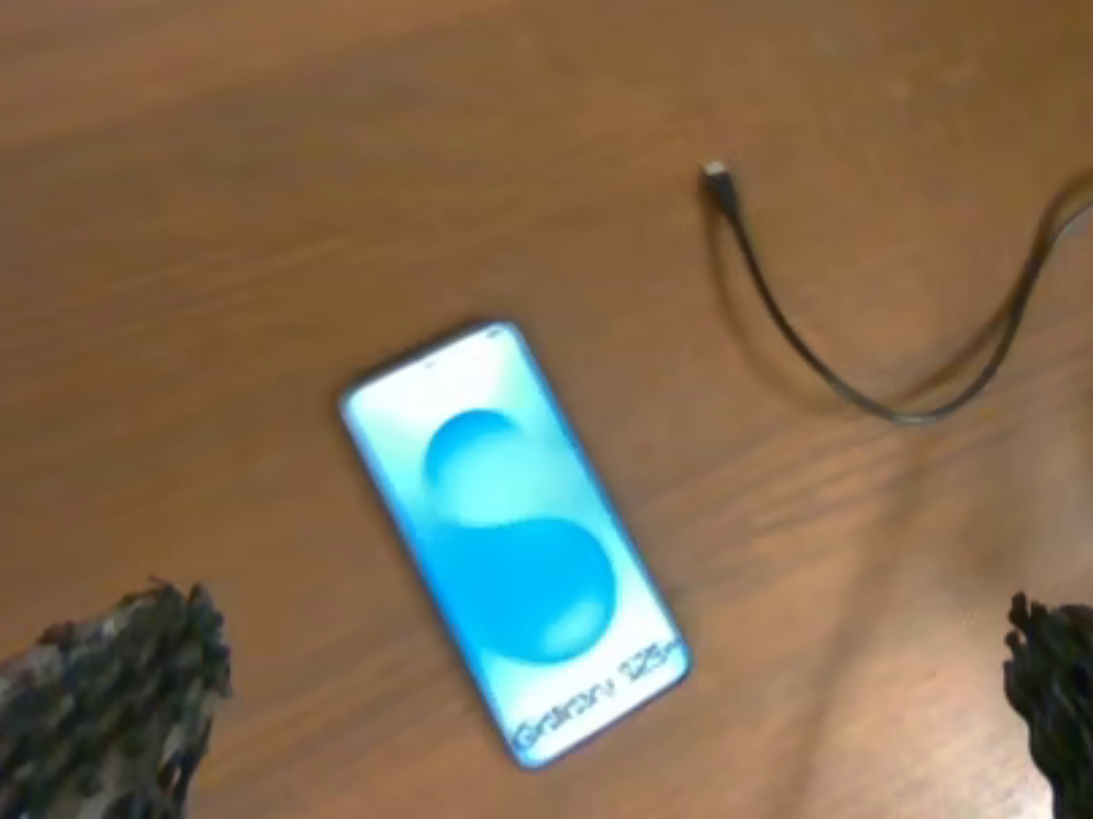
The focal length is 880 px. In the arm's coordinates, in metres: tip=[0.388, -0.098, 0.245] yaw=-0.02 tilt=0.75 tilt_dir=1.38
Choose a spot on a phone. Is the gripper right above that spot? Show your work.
Phone: pixel (558, 620)
Going straight down, the gripper lands at: (522, 604)
Error right in the picture ≈ 0.013 m
Error up in the picture ≈ -0.006 m
Picture right, in the arm's axes = (cos(yaw), sin(yaw)) = (cos(-0.02), sin(-0.02)) = (1.000, -0.020)
Picture up, in the arm's axes = (-sin(yaw), cos(yaw)) = (0.020, 1.000)
Move = error right * picture right + error up * picture up = 0.013 * (1.000, -0.020) + (-0.006) * (0.020, 1.000) = (0.013, -0.006) m
Goal = tip + move = (0.388, -0.098) + (0.013, -0.006) = (0.401, -0.104) m
Distance to move = sqrt(0.013^2 + (-0.006)^2) = 0.014 m
Lined up (within 0.02 m)? 0.014 < 0.02, so yes
